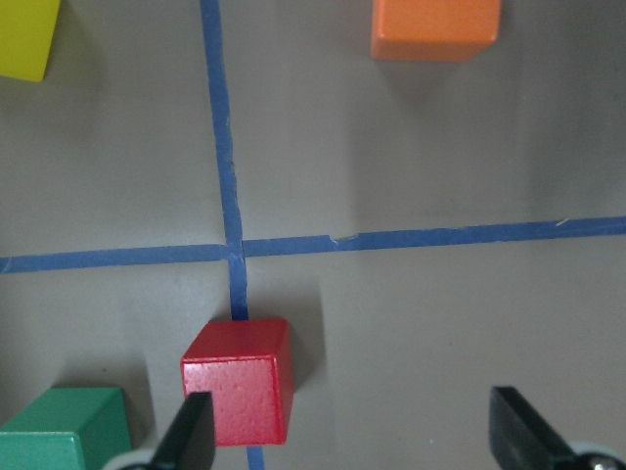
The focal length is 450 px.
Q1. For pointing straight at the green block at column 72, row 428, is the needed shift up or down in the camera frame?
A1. down

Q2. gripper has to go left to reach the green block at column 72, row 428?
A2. yes

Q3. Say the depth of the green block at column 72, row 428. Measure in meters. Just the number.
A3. 0.24

